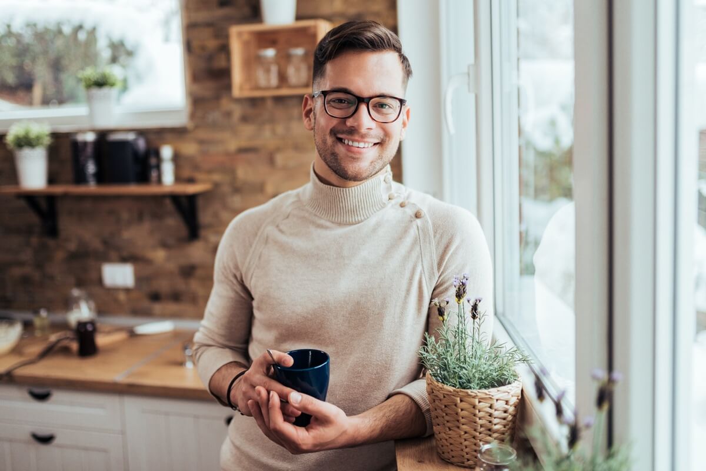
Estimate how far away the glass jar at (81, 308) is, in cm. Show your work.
Opposite edges: (75, 287), (75, 327)
Real size ≈ 16.3 cm
Apparent size = 327 − 287 = 40 px
Focal length ≈ 640 px
Depth = focal length × real size / apparent size = 640 × 16.3 / 40 = 260.8 cm
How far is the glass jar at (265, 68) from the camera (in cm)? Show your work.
Opposite edges: (266, 48), (267, 88)
Real size ≈ 14.9 cm
Apparent size = √((267 − 266)² + (88 − 48)²) = 40 px
Depth = focal length × real size / apparent size = 640 × 14.9 / 40 = 238.4 cm
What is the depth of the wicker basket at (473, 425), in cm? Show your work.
Opposite edges: (425, 387), (522, 387)
Real size ≈ 15.3 cm
Apparent size = 522 − 425 = 97 px
Depth = focal length × real size / apparent size = 640 × 15.3 / 97 = 100.9 cm
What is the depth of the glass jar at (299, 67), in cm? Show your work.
Opposite edges: (297, 47), (297, 87)
Real size ≈ 14.6 cm
Apparent size = 87 − 47 = 40 px
Depth = focal length × real size / apparent size = 640 × 14.6 / 40 = 233.6 cm
